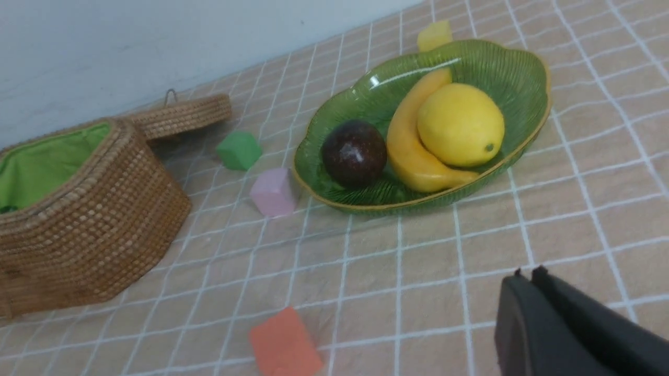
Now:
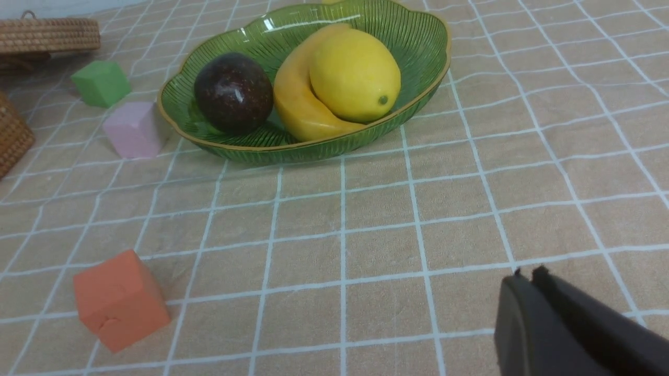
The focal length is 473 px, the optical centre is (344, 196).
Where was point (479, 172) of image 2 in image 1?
[588, 209]
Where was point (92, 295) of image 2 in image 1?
[266, 347]
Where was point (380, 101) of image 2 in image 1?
[487, 149]
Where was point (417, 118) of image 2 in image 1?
[522, 157]
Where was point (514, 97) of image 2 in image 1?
[618, 126]
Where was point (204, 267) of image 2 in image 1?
[345, 314]
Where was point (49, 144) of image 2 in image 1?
[205, 208]
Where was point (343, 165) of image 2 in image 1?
[455, 210]
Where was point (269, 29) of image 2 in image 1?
[376, 84]
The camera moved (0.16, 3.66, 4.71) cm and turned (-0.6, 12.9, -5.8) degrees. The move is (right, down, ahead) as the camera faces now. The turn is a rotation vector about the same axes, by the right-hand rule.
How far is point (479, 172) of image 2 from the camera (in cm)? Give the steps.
Match in image 1: (588, 209)
Lens distortion: small
Without the rotation = (588, 209) rotated by (0.6, -12.9, 5.8) degrees = (463, 221)
Disparity in y = 221 - 172 = 49 px
Pixels from centre = 221 - 196 = 25 px
Depth = (focal length * move down - pixels from centre * move ahead) / disparity = (473 * 3.66 - 25 * 4.71) / 49 = (1731.18 - 117.75) / 49 = 1613.43 / 49 = 32.9 cm
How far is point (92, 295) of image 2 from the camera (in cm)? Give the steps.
Match in image 1: (266, 347)
Lens distortion: small
Without the rotation = (266, 347) rotated by (0.6, -12.9, 5.8) degrees = (135, 337)
Disparity in x = 135 - 92 = 43 px
Pixels from centre = 135 - 344 = -209 px
Depth = (focal length * move right - pixels from centre * move ahead) / disparity = (473 * 0.16 - (-209) * 4.71) / 43 = (75.68 - (-984.39)) / 43 = 1060.07 / 43 = 24.7 cm
